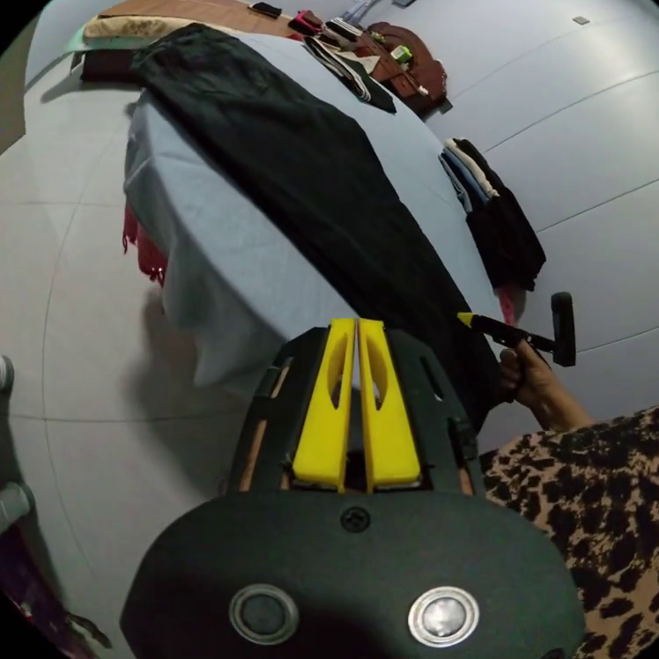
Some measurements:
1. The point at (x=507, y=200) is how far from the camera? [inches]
32 in
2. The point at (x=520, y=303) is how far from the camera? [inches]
43 in
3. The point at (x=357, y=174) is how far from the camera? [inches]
18 in
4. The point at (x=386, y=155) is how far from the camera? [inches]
25 in
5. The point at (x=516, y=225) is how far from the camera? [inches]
32 in
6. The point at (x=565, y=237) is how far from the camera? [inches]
33 in
